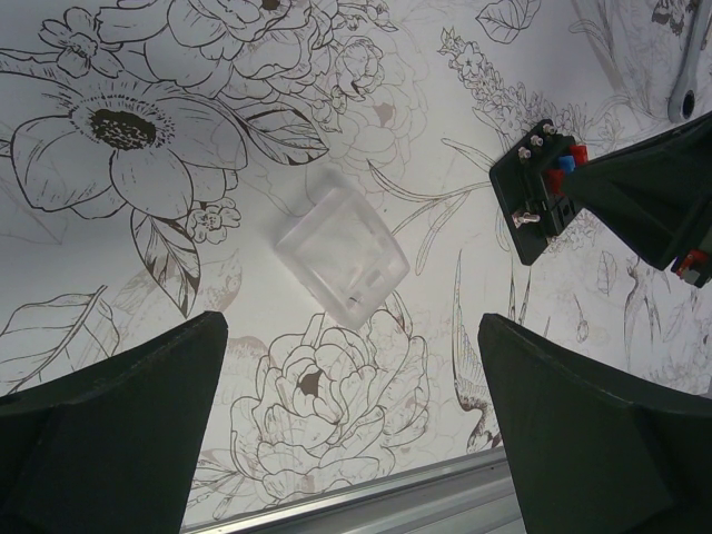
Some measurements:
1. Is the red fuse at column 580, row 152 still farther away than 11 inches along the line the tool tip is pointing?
no
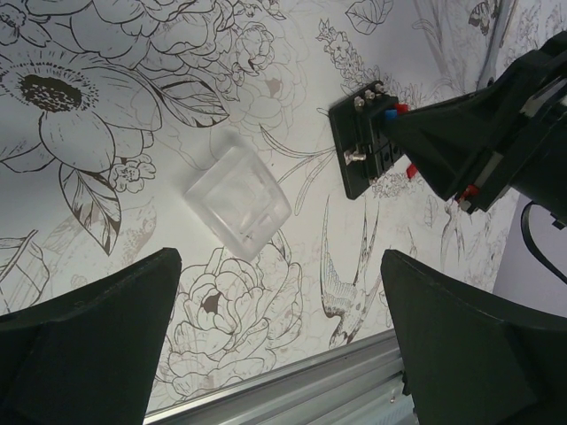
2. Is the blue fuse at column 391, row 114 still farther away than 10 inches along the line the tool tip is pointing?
no
